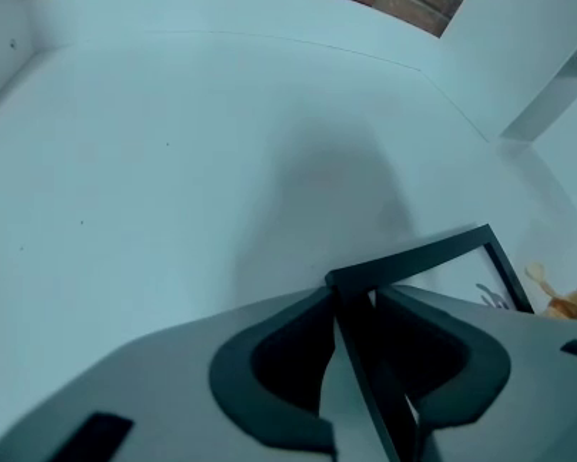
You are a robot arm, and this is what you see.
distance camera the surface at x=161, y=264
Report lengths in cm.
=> About 10.2 cm.
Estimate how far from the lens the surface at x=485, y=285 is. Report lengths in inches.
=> About 4.4 in.
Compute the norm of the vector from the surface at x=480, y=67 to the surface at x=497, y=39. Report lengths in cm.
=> About 5.9 cm.
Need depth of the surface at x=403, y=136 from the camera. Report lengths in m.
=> About 0.178 m.
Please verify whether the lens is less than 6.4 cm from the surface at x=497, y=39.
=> No.
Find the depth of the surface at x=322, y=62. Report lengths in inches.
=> About 8.8 in.
